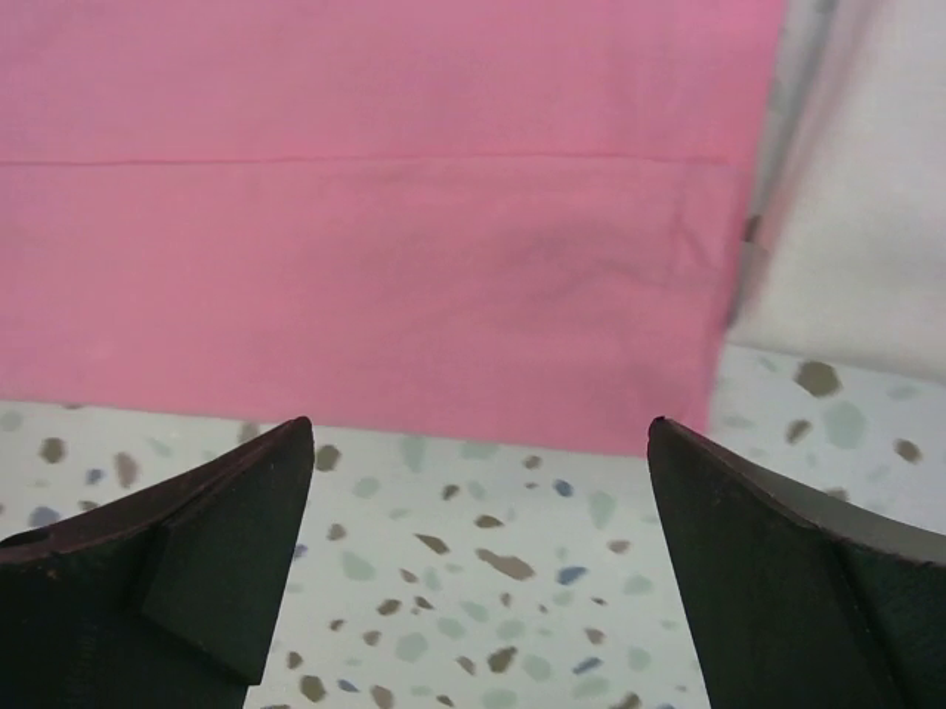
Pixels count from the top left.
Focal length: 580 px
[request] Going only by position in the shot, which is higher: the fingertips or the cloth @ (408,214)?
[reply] In the shot, the cloth @ (408,214) appears higher than the fingertips.
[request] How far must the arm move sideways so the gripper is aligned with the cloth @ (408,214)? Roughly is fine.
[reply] 3 cm to the left, roughly.
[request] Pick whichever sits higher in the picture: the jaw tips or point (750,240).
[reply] Point (750,240) is higher in the picture.
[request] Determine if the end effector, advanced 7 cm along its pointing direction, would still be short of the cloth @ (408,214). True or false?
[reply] true
